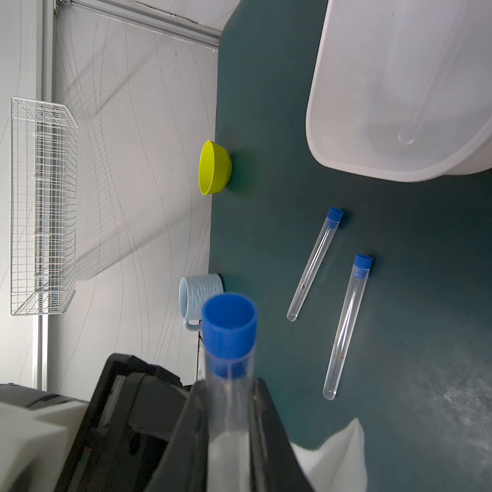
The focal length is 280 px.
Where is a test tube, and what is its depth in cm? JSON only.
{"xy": [362, 263], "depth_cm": 27.1}
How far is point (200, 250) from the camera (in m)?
0.755
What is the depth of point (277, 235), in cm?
42.7
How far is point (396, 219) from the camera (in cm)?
25.1
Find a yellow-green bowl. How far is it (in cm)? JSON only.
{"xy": [214, 158], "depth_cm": 57.3}
